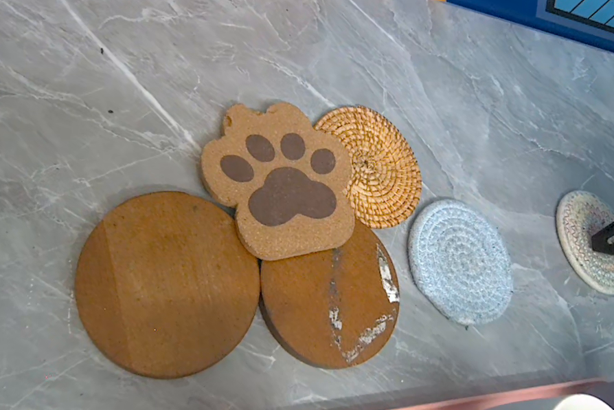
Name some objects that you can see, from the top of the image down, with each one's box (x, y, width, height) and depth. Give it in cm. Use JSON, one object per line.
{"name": "paw-shaped cork coaster", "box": [201, 103, 155, 158], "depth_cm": 34.5}
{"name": "round brown coaster", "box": [75, 191, 185, 187], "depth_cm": 28.5}
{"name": "light blue round coaster", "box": [408, 199, 105, 126], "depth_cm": 39.8}
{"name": "round brown coaster", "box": [261, 222, 138, 147], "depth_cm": 33.0}

